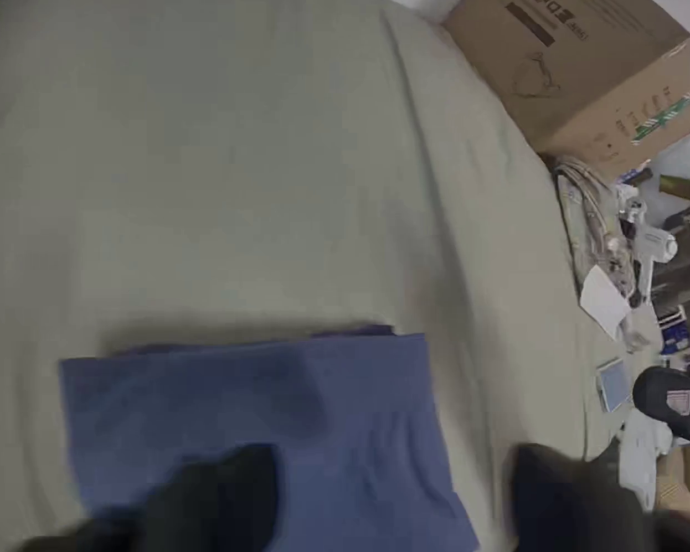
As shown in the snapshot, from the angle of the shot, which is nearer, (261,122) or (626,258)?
(261,122)

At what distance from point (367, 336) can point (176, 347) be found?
0.13 m

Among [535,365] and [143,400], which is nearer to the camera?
[143,400]

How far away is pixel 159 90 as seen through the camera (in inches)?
9.42

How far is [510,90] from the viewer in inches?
24.87

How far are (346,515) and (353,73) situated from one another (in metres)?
0.48

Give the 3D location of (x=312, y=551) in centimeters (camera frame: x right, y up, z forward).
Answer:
(-2.8, -16.4, 14.1)

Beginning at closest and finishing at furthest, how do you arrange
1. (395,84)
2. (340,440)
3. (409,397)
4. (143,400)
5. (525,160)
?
1. (143,400)
2. (340,440)
3. (409,397)
4. (395,84)
5. (525,160)

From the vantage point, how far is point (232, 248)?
0.21 metres

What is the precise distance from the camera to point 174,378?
15.2cm

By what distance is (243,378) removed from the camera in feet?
0.55

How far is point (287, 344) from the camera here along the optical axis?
0.625 ft

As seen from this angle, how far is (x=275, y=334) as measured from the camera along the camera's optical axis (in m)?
0.20

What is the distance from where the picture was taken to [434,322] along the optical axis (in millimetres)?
258

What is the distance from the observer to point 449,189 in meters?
0.35

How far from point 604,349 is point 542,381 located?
9.22 inches

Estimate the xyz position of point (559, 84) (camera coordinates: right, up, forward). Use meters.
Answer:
(0.458, 0.455, 0.519)

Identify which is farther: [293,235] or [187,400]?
[293,235]

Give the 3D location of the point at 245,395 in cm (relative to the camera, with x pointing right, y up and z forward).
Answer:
(-5.8, -6.5, 16.4)

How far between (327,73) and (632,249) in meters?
0.77

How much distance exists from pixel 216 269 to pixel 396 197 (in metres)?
0.18

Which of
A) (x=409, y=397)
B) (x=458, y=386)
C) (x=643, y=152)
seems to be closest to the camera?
(x=409, y=397)

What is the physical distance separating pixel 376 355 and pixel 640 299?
719 mm
